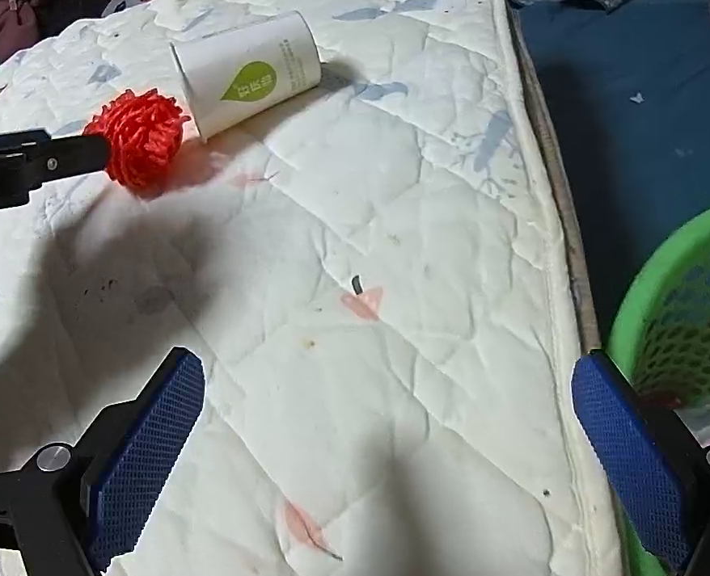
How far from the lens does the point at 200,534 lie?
0.163 metres

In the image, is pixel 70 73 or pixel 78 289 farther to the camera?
pixel 70 73

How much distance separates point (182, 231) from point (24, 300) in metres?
0.120

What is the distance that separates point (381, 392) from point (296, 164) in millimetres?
141

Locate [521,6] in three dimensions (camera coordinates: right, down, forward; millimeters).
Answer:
(338, -570, 859)

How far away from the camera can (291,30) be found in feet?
0.865

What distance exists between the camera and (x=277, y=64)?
26.4 centimetres

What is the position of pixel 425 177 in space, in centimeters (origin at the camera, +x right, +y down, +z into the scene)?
(3.4, -5.3, 23.5)

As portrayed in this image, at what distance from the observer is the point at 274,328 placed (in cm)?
20.8

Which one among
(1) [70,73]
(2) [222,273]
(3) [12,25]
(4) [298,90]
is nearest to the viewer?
(2) [222,273]

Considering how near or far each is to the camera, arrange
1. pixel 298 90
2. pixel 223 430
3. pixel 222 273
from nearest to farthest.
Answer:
pixel 223 430 < pixel 222 273 < pixel 298 90

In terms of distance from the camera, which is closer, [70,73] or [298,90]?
[298,90]

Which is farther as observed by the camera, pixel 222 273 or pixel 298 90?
pixel 298 90

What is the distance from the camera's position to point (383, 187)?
0.239m

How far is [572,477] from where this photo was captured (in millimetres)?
145

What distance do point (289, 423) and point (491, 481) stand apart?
0.250 ft

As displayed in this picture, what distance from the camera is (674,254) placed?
0.684 ft

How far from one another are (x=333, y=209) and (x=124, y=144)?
12.9 centimetres

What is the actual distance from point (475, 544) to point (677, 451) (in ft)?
0.294

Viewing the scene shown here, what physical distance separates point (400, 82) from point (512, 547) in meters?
0.256

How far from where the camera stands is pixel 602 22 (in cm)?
77.9

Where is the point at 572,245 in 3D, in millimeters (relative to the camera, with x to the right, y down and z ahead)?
(95, -17, 202)

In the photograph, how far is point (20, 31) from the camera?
1.330 metres
